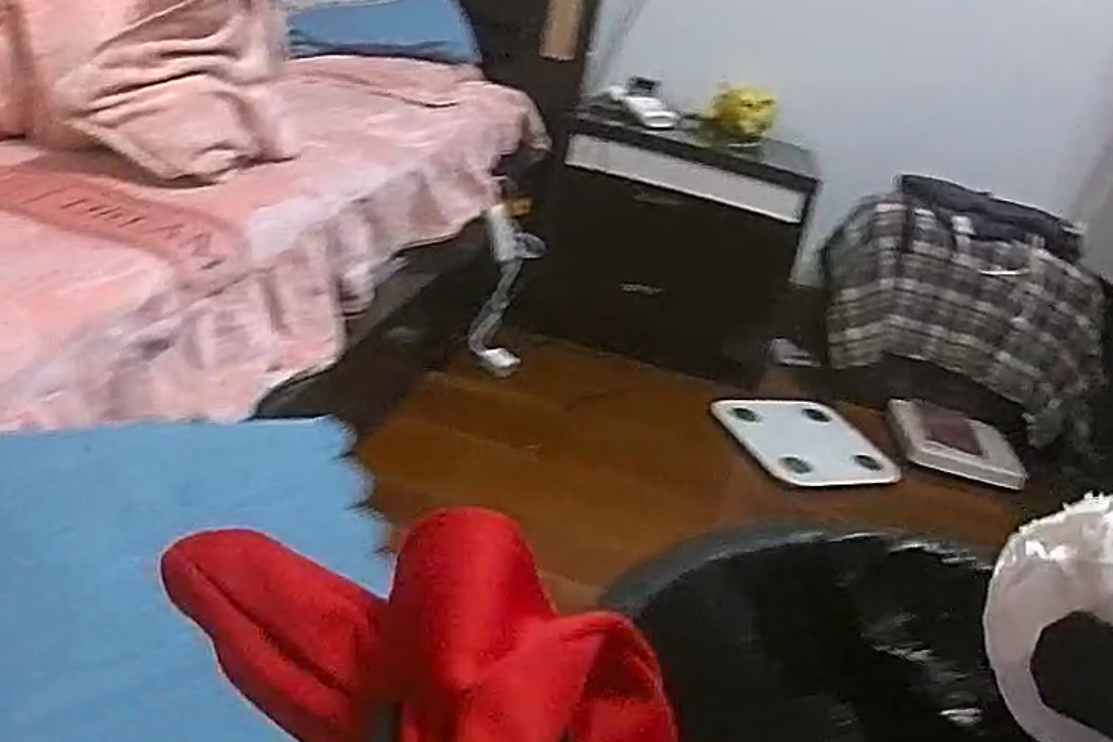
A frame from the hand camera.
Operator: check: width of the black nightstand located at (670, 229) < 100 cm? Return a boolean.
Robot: True
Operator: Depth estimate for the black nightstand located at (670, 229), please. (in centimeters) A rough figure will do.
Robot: Roughly 174 cm.
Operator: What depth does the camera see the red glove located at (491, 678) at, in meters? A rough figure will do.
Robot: Around 0.10 m.
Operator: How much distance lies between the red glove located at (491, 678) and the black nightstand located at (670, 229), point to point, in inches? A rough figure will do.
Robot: 69 in or so.
